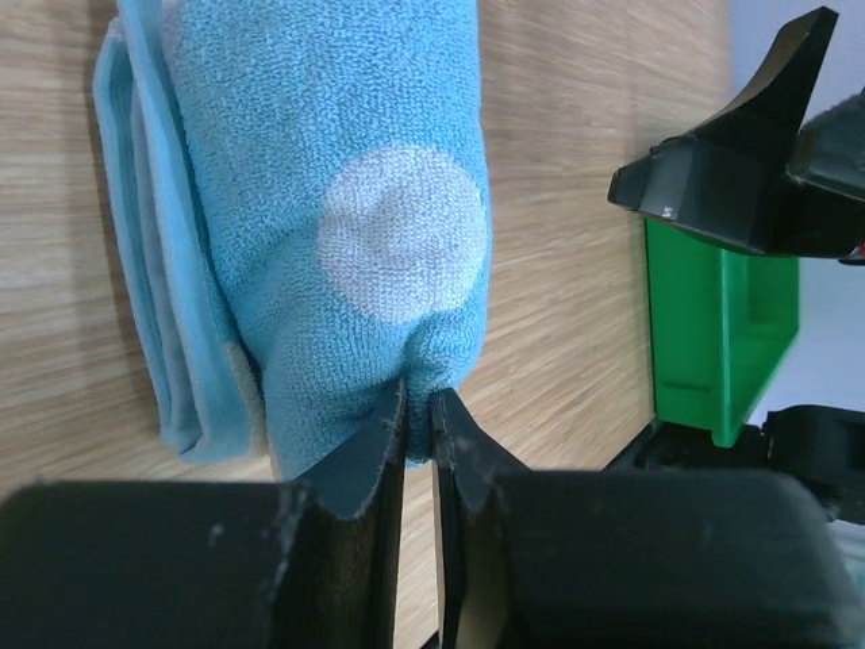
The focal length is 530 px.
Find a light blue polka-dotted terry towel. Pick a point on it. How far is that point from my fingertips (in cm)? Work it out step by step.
Where the fingertips would meet: at (421, 392), depth ≈ 14.9 cm
Light blue polka-dotted terry towel: at (292, 142), depth ≈ 12.2 cm
Ahead = object depth - fingertip depth = 12.2 - 14.9 = -2.7 cm
Right of the fingertips ≈ -2.9 cm
Down from the fingertips ≈ -6.1 cm
Total distance = √(ahead² + right² + down²) = √((-2.7)² + (-2.9)² + (-6.1)²) = 7.3 cm
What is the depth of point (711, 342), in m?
0.415
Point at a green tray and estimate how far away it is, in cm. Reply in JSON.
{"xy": [725, 307], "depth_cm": 40.2}
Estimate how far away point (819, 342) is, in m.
0.682
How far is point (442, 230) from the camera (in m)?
0.126
